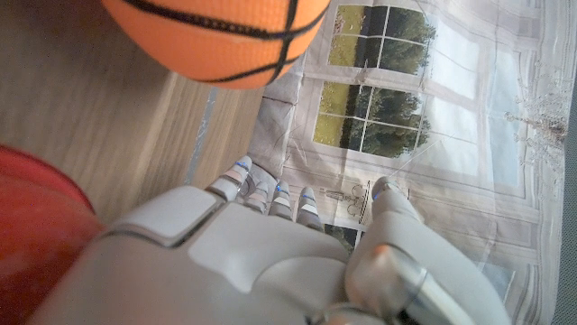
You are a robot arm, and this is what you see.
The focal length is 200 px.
How far does the camera sit from the point at (x=431, y=69) (millimeters)? Answer in JSON.
Answer:
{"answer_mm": 492}
Camera-to-point at (x=443, y=116) range (millimeters)? Answer in JSON.
Answer:
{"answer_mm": 491}
From this vantage point, how far off is the point at (x=354, y=87) (millimeters)? Answer in JSON.
Answer:
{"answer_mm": 510}
How far away does the point at (x=345, y=208) sit from the point where this was shot (millimeters)? Answer in JSON.
Answer:
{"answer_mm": 526}
Tell me if the point at (x=365, y=110) is beyond 1000 mm from the camera. Answer in JSON.
Answer:
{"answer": false}
Using depth, how far is the point at (x=343, y=113) from the point at (x=443, y=116) (millimeters)? Answer in JSON.
Answer:
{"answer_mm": 240}
